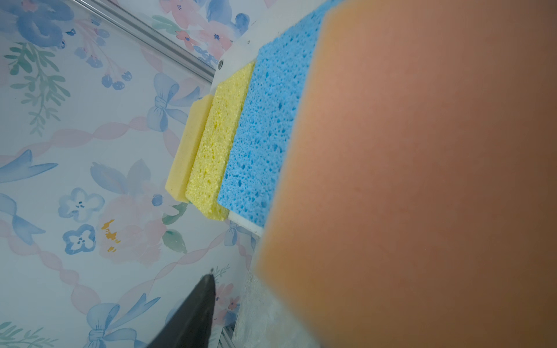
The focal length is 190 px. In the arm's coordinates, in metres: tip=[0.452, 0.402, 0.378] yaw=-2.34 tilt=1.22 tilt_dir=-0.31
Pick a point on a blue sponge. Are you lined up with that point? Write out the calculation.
Blue sponge: pixel (258, 154)
Spot straight below the gripper: (263, 285)
Gap right in the image ≈ 0.004 m
Gap up in the image ≈ 0.068 m
Image right, in the arm's axes = (cos(yaw), sin(yaw)) = (cos(-2.34), sin(-2.34)) = (-0.696, -0.718)
Image up, in the arm's axes = (-sin(yaw), cos(yaw)) = (0.718, -0.696)
Move = gap right × image right + gap up × image up = 0.004 × (-0.696, -0.718) + 0.068 × (0.718, -0.696) = (0.046, -0.050) m
Goal = tip + move = (0.452, 0.402) + (0.046, -0.050) = (0.498, 0.352) m
Distance to move = √(0.046² + (-0.050)²) = 0.068 m
Lined up (within 0.02 m)? 0.068 ≥ 0.02, so no
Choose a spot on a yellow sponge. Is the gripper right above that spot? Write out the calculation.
Yellow sponge: pixel (211, 158)
Spot straight below the gripper: (263, 285)
Gap right in the image ≈ -0.059 m
Gap up in the image ≈ 0.096 m
Image right, in the arm's axes = (cos(yaw), sin(yaw)) = (cos(-2.34), sin(-2.34)) = (-0.696, -0.718)
Image up, in the arm's axes = (-sin(yaw), cos(yaw)) = (0.718, -0.696)
Move = gap right × image right + gap up × image up = -0.059 × (-0.696, -0.718) + 0.096 × (0.718, -0.696) = (0.110, -0.024) m
Goal = tip + move = (0.452, 0.402) + (0.110, -0.024) = (0.562, 0.378) m
Distance to move = √(0.110² + (-0.024)²) = 0.113 m
Lined up (within 0.02 m)? 0.113 ≥ 0.02, so no
